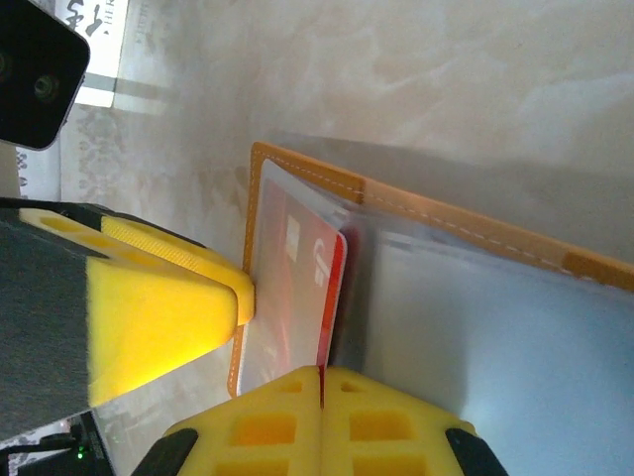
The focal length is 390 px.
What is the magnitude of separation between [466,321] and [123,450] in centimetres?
34.3

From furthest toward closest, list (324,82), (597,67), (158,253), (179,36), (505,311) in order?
(179,36) > (158,253) > (324,82) > (505,311) > (597,67)

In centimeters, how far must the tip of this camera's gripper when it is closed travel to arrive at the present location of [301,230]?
4.2

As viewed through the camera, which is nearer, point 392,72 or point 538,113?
point 538,113

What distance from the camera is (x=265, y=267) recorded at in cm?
12.9

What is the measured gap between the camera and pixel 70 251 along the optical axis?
8.7 cm

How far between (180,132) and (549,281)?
0.178 metres

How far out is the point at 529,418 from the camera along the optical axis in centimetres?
7.6

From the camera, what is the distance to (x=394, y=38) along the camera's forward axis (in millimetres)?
94

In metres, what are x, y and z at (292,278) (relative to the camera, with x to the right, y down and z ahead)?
(-0.007, 0.011, 0.115)

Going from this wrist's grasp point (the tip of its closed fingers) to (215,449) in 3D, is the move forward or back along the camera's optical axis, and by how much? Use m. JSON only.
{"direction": "back", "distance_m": 0.035}

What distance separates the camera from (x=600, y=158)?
0.063 m

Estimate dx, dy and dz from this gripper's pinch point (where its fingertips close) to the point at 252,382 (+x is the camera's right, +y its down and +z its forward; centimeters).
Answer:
(-2.4, 1.6, 4.9)

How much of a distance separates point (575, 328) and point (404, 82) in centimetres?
6.4

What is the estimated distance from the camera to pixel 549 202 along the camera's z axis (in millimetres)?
69

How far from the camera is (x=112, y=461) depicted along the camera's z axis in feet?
1.178

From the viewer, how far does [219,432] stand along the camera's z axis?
63 millimetres

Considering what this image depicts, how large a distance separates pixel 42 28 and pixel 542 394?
0.168 meters

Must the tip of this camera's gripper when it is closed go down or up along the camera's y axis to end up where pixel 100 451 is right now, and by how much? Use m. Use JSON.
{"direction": "down", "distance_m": 0.172}

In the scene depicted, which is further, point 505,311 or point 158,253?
point 158,253

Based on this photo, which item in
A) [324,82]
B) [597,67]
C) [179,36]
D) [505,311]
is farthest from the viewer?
[179,36]

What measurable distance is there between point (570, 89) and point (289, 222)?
2.87 inches

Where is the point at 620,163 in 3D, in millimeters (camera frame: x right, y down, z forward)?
(48, -13, 61)

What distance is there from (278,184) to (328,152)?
0.059 feet

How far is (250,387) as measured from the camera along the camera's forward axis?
0.143 meters

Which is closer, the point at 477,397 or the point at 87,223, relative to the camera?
the point at 477,397

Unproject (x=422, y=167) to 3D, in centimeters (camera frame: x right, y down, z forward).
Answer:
(2.4, -1.7, 8.9)
